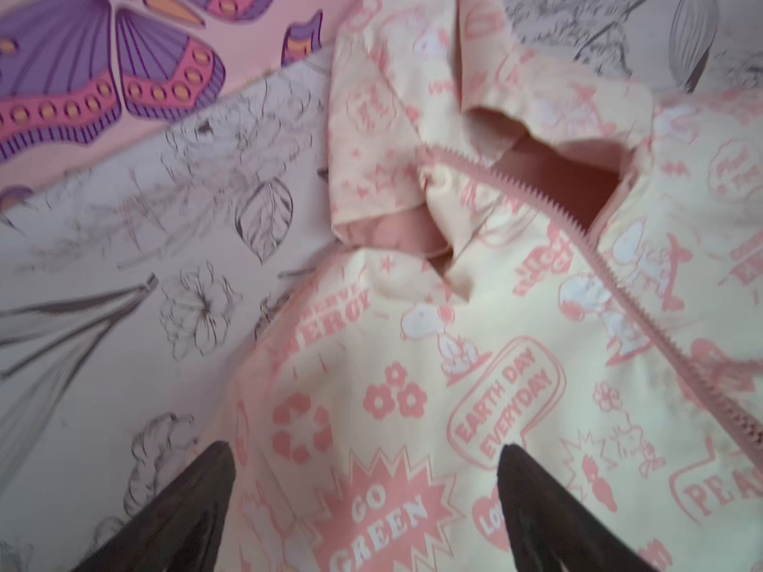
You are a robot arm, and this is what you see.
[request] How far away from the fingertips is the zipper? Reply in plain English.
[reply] About 0.202 metres from the zipper.
